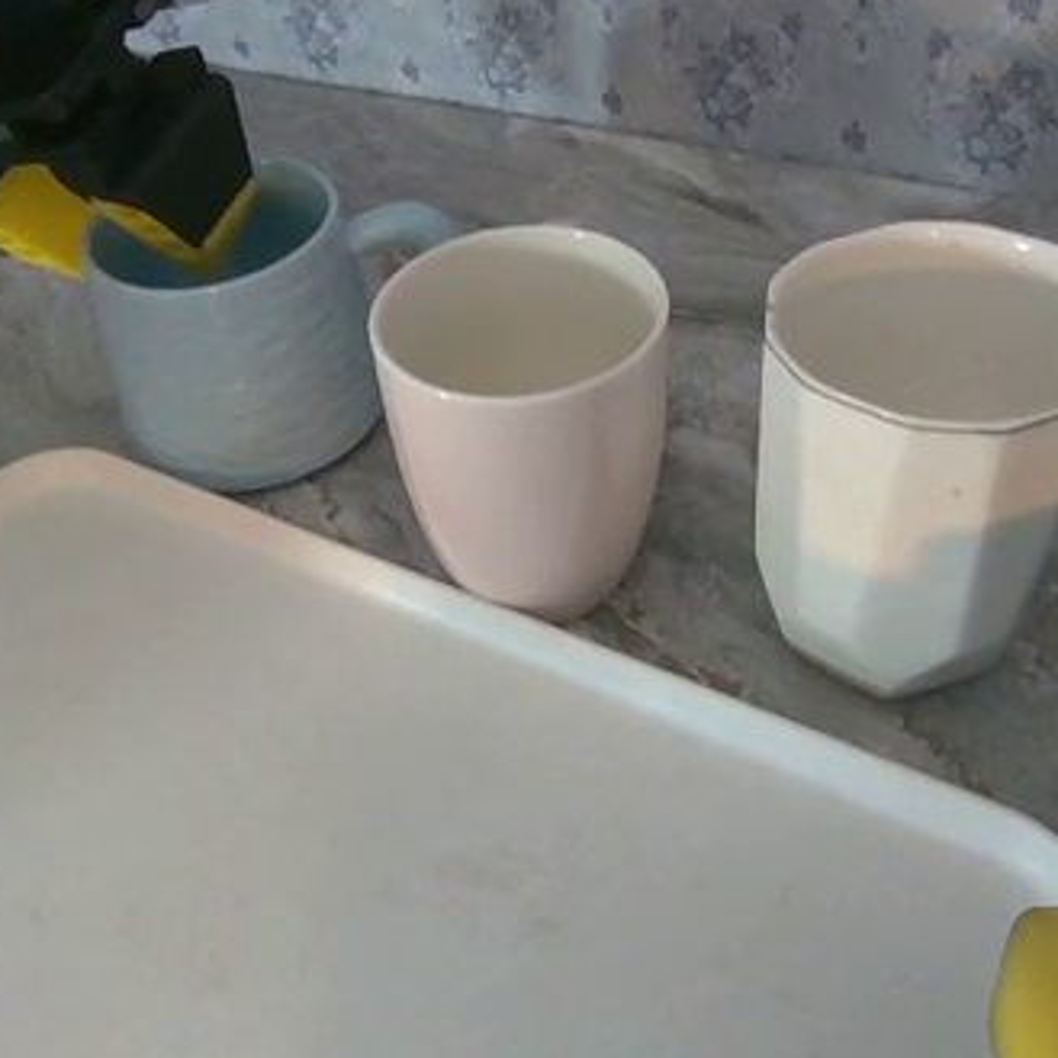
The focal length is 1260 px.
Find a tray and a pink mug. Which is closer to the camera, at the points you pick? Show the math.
Tray: at (139, 795), depth ≈ 36.5 cm
Pink mug: at (519, 410), depth ≈ 31.5 cm
Comparison: 31.5 < 36.5
Closer: pink mug
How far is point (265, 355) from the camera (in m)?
0.421
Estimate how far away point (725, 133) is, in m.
0.580
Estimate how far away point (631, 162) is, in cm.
58.8
